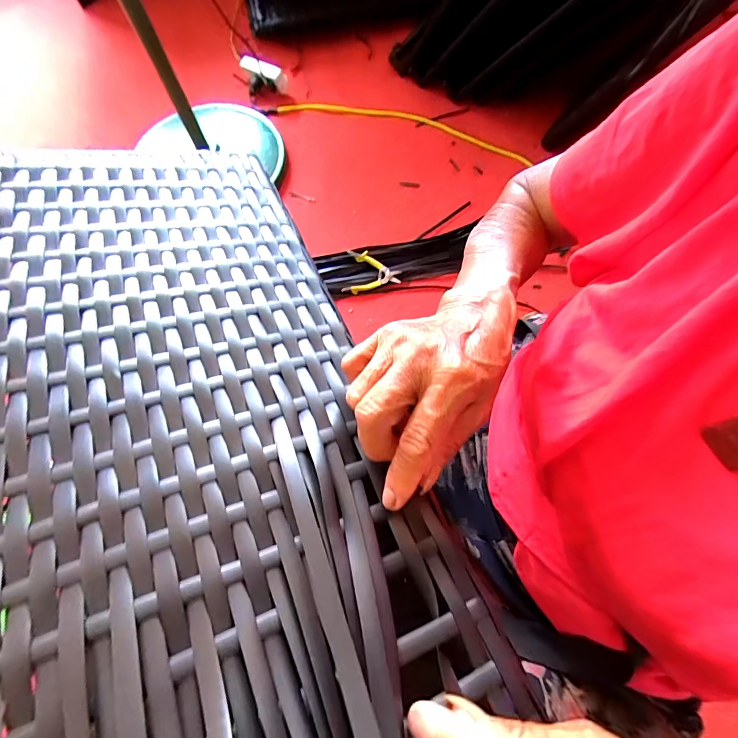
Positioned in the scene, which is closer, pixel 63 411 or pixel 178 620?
pixel 178 620

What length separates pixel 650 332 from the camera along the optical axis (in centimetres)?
21.7

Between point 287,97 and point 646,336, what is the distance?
1178 mm

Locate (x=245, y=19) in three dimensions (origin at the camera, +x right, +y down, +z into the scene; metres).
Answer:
(-0.328, -0.925, 1.013)

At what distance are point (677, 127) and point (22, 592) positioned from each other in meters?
0.401

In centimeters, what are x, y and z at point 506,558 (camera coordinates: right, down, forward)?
(12.6, 17.4, 35.0)

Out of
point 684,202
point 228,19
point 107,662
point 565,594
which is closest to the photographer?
point 107,662

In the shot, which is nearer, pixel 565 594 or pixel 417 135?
pixel 565 594

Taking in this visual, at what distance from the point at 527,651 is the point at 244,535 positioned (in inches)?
11.99

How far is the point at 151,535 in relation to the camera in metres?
0.182

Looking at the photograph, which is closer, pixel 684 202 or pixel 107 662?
pixel 107 662

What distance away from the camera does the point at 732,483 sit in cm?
18.7

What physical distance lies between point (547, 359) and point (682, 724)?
0.321 m

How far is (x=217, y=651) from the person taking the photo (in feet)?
0.533

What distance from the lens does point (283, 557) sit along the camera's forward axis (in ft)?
0.617

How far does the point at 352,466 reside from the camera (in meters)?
0.223

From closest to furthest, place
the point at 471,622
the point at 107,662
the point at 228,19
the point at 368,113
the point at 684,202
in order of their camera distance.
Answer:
the point at 107,662 → the point at 471,622 → the point at 684,202 → the point at 228,19 → the point at 368,113

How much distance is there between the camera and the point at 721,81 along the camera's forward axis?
19.5cm

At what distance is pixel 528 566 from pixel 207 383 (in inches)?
11.57

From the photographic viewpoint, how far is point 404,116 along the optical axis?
1029mm

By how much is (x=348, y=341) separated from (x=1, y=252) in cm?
24.1

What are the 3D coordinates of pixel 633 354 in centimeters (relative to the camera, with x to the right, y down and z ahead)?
(15.7, -0.9, 22.8)

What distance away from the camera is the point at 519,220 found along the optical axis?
32.2 centimetres
